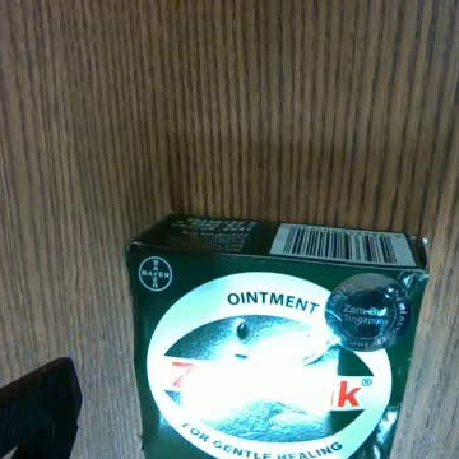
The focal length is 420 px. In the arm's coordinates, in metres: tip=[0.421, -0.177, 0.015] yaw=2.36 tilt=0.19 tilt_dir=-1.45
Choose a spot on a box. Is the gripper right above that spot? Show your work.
Box: at (276, 305)
Going straight down, the gripper lands at: (287, 379)
Offset right in the image ≈ -0.002 m
Offset up in the image ≈ 0.019 m
Image right, in the arm's axes = (cos(yaw), sin(yaw)) = (cos(2.36), sin(2.36)) = (-0.710, 0.704)
Image up, in the arm's axes = (-sin(yaw), cos(yaw)) = (-0.704, -0.710)
Move = offset right * image right + offset up * image up = -0.002 * (-0.710, 0.704) + 0.019 * (-0.704, -0.710) = (-0.012, -0.015) m
Goal = tip + move = (0.421, -0.177) + (-0.012, -0.015) = (0.409, -0.192) m
Distance to move = sqrt((-0.012)^2 + (-0.015)^2) = 0.019 m
Lined up (within 0.02 m)? 0.019 < 0.02, so yes
